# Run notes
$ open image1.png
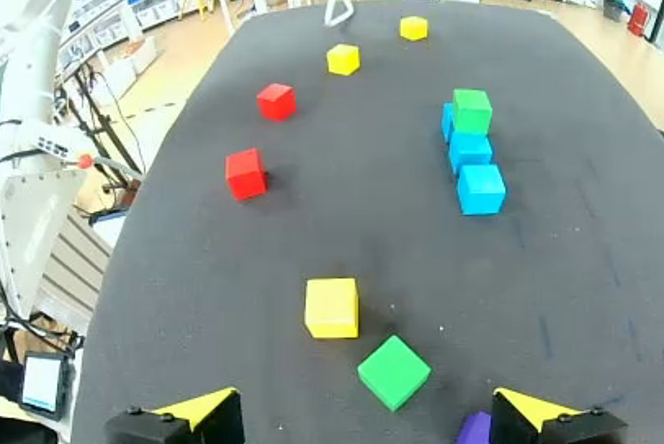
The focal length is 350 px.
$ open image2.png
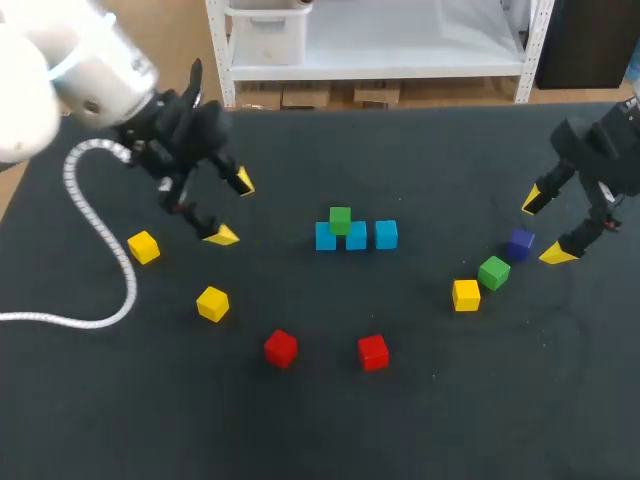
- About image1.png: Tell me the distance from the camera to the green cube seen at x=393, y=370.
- Depth: 18.7 centimetres.
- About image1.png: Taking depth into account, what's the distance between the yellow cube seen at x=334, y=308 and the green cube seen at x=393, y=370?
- My estimate is 5.2 centimetres.
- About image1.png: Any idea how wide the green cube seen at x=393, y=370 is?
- 3.3 centimetres or so.
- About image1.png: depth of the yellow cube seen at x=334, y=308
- Close to 20.7 centimetres.
